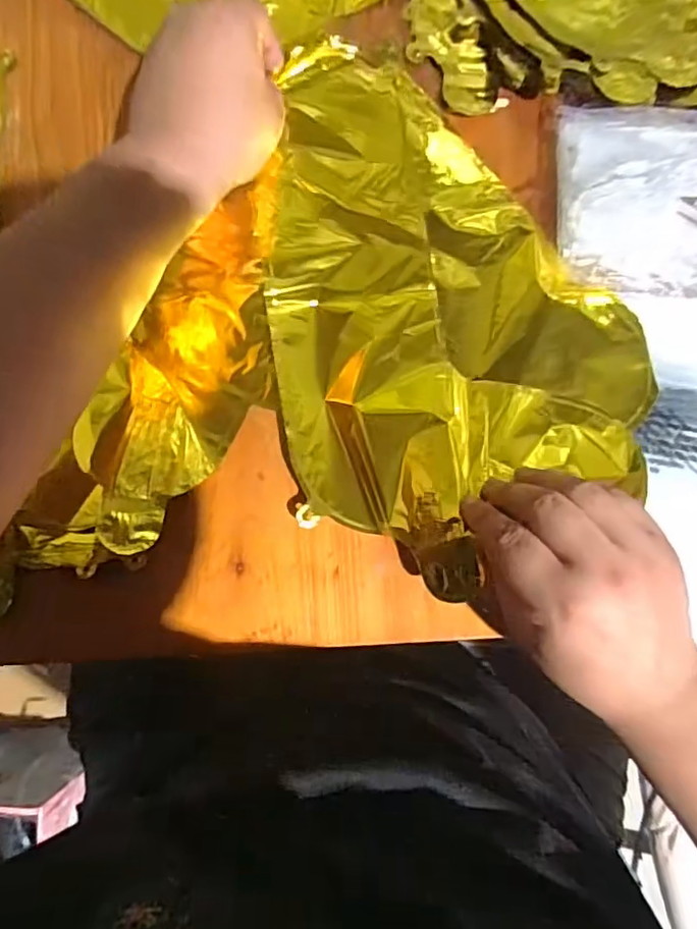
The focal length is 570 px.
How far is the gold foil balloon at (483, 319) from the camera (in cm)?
40.2
